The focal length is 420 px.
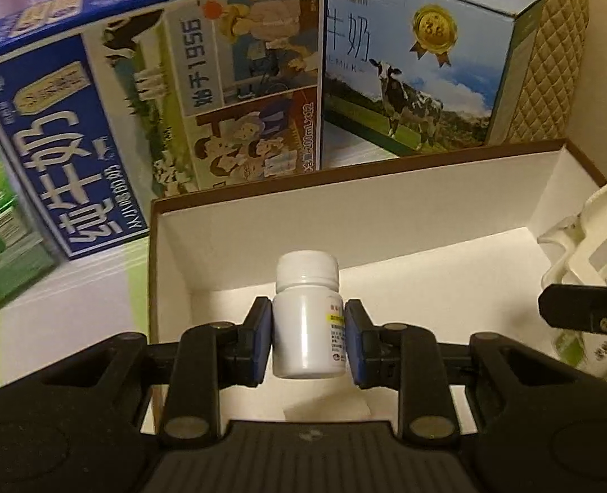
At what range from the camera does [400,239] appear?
352mm

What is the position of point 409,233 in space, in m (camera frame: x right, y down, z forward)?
(0.089, -0.010, 0.349)

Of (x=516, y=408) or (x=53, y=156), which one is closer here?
(x=516, y=408)

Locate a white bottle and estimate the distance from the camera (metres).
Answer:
(306, 316), 0.141 metres

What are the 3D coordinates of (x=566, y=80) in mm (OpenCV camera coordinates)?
(506, -306, 643)

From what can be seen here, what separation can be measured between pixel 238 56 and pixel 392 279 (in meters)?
0.225

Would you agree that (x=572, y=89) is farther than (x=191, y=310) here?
Yes

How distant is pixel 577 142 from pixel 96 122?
3.077 feet

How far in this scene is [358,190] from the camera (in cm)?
29.5

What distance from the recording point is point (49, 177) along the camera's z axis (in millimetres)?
296

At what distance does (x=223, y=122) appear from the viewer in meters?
0.336

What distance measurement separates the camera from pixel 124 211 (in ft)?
1.175

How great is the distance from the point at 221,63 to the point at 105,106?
0.094m

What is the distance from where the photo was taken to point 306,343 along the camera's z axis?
13.7 centimetres

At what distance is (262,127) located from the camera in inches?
14.08

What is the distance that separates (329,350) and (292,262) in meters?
0.036

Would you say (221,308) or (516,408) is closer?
(516,408)

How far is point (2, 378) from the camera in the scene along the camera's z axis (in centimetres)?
29.0
